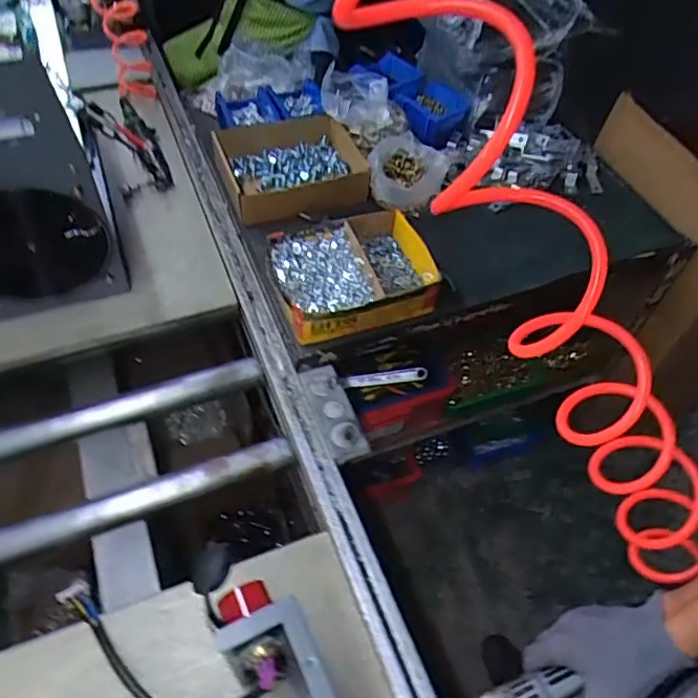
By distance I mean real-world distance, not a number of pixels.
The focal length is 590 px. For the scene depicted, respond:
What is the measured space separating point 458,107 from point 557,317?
871mm

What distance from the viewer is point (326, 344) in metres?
0.904

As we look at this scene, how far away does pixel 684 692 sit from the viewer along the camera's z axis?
0.517 metres

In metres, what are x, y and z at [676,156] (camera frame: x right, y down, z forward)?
(0.574, -0.337, 1.038)

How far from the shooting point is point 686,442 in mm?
1658

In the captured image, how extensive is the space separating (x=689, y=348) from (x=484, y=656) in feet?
2.594

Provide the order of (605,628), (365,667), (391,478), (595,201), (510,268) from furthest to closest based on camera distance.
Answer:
(391,478)
(595,201)
(510,268)
(365,667)
(605,628)

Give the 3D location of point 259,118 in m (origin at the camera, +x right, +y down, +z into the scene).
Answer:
(-0.177, -0.454, 1.169)

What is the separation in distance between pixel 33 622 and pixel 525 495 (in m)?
1.164

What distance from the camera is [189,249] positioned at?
0.998 metres

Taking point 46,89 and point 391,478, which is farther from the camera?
point 391,478

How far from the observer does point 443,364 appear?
4.257ft

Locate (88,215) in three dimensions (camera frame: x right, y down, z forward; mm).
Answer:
(-353, -181, 803)

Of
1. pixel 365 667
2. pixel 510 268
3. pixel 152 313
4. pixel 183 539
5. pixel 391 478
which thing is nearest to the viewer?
pixel 365 667

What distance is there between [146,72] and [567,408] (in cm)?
124.8

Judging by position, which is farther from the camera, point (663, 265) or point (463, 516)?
point (463, 516)

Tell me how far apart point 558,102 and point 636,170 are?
1.093ft

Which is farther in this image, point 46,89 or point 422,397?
point 422,397

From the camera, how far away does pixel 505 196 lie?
1.159 feet

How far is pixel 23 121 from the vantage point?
68.6 centimetres

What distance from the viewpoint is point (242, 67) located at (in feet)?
3.856

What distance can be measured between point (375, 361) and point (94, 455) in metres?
0.551

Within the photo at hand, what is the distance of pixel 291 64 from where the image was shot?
3.982 ft
